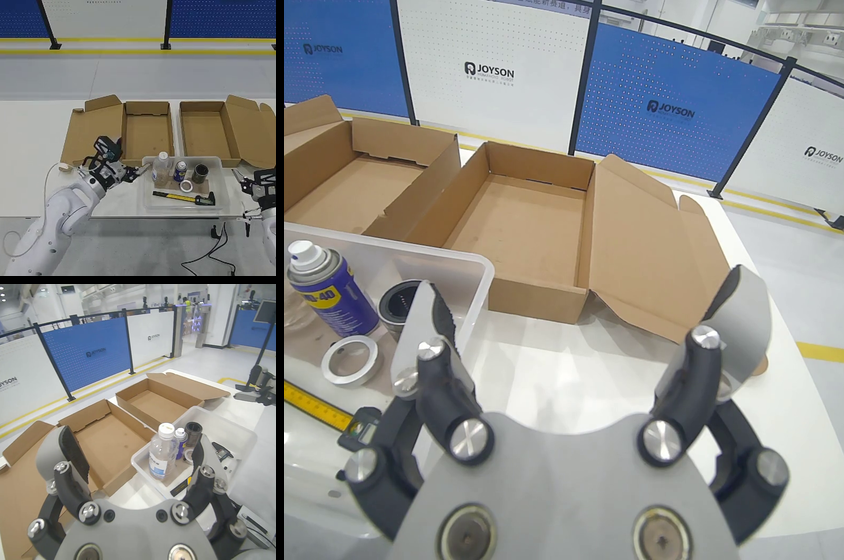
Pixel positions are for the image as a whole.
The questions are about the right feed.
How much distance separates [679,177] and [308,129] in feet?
8.459

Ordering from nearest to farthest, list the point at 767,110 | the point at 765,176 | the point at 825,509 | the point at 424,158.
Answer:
the point at 825,509
the point at 424,158
the point at 767,110
the point at 765,176

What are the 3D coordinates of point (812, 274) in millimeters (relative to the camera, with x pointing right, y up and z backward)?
(1835, 37, -1732)

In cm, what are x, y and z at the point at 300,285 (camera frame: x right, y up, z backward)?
(-21.3, -0.5, -19.6)

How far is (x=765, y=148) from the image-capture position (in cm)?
200.6

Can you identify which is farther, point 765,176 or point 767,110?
point 765,176

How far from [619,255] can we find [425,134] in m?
0.423

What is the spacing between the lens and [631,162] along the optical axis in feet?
7.563

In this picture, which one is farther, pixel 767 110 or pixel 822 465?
pixel 767 110

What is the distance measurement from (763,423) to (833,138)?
287.4 centimetres

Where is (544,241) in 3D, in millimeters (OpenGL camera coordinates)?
(-30, 60, -402)

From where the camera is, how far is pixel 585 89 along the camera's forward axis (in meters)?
1.916

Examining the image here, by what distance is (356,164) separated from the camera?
461mm

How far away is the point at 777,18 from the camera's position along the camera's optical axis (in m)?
1.958

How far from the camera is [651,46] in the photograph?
1649 mm

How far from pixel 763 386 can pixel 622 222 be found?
0.916ft

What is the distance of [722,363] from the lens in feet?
0.263

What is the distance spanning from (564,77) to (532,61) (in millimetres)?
263

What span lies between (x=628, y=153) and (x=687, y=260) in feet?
7.236

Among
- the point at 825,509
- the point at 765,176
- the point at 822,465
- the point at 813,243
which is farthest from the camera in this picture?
the point at 765,176

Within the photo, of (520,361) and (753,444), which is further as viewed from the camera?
(520,361)

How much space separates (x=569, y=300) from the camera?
0.279 metres

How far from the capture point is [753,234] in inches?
76.91
